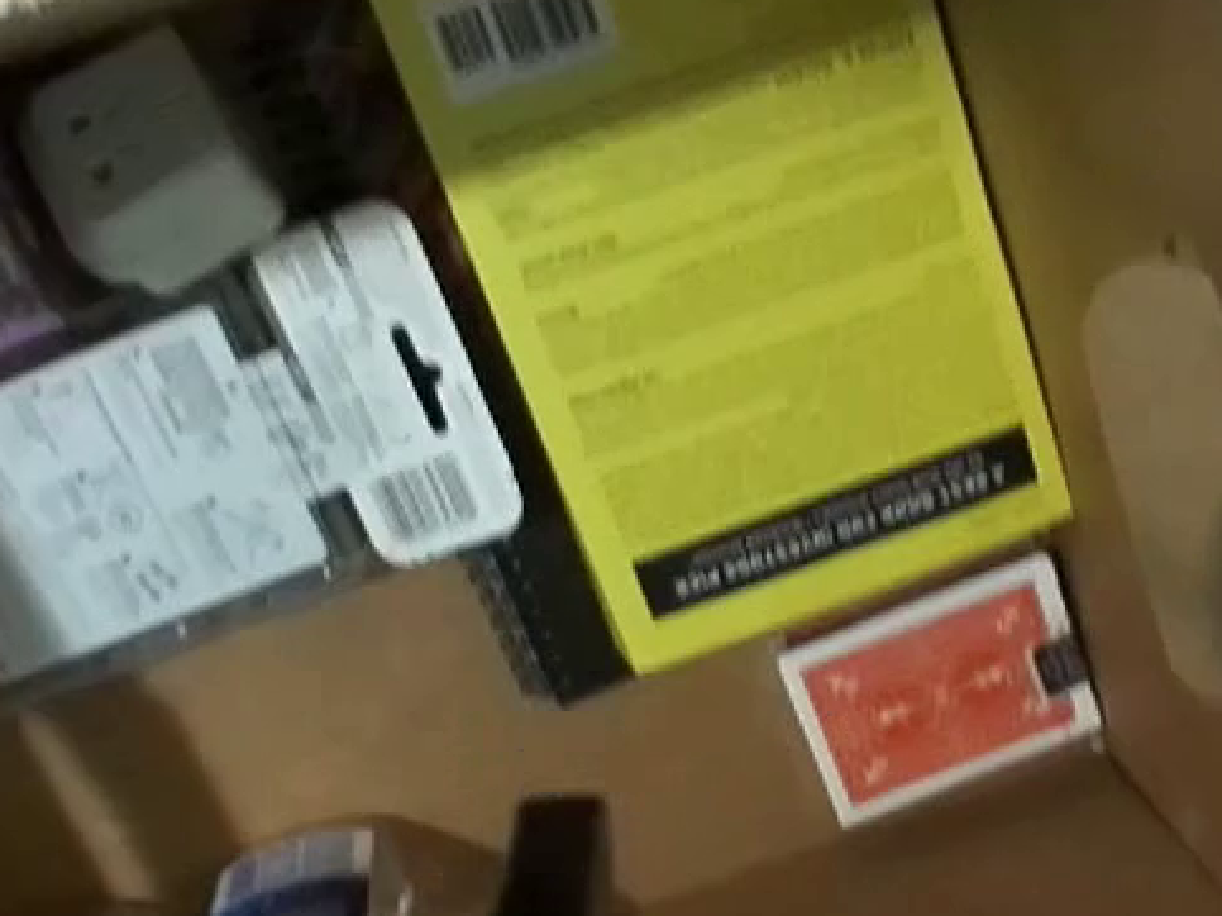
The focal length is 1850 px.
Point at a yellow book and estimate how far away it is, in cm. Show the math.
Location: (671, 41)
Endpoints: (495, 322), (974, 157)
Size in pixels = sqrt((974 - 495)^2 + (322 - 157)^2) = 507 px
Actual size: about 13.8 cm
Depth = focal length * actual size / size in pixels = 1850 * 13.8 / 507 = 50.4 cm
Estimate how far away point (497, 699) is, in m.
0.588
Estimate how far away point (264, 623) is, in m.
0.566
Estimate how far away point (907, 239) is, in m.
0.511
